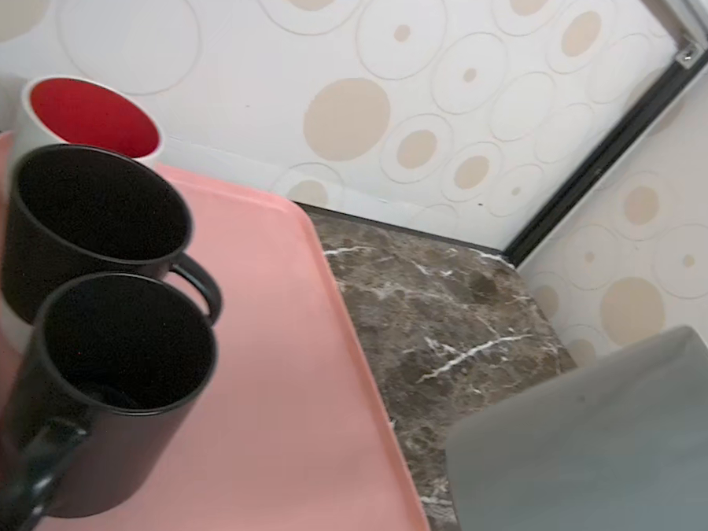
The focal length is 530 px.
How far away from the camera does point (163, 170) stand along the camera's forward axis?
52.1 cm

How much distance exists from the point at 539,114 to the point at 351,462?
521 millimetres

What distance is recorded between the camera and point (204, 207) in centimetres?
53.1

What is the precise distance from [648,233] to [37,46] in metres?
0.759

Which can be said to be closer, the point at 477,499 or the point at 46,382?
the point at 477,499

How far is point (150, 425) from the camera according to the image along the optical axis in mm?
264

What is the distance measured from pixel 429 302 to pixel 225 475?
33.7cm

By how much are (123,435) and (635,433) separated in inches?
8.74

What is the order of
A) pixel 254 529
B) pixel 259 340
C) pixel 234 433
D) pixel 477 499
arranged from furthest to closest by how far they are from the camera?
pixel 259 340, pixel 234 433, pixel 254 529, pixel 477 499

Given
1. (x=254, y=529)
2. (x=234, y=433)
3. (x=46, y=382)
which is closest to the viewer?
(x=46, y=382)

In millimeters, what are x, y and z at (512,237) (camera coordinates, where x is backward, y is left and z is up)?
(-909, -287, 47)

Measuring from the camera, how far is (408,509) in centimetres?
41.2

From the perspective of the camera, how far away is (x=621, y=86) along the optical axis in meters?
0.719

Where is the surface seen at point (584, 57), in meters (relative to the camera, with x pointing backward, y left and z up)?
(-0.657, -0.306, 0.258)

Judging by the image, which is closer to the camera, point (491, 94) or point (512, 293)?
point (491, 94)

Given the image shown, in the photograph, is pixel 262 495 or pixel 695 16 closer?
pixel 262 495

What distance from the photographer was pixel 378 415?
1.501ft

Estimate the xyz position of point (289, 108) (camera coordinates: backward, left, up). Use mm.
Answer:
(-585, 62, 156)

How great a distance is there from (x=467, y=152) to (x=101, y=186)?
19.31 inches

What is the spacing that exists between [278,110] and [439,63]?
18.7cm

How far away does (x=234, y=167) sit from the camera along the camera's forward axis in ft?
2.003

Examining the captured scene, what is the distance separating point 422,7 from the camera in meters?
0.544

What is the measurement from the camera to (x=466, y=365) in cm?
59.5
